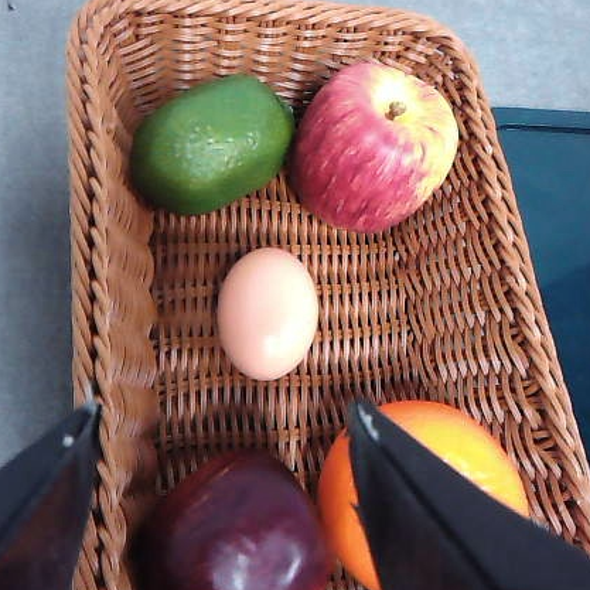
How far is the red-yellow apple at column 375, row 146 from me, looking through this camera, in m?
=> About 0.270 m from the camera.
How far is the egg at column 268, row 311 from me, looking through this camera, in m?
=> About 0.267 m from the camera.
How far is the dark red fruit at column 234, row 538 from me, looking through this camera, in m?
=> About 0.212 m from the camera.
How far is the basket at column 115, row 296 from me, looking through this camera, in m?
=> About 0.247 m from the camera.
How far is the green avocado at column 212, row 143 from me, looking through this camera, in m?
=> About 0.270 m from the camera.
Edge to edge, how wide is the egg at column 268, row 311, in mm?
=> Something like 44 mm.
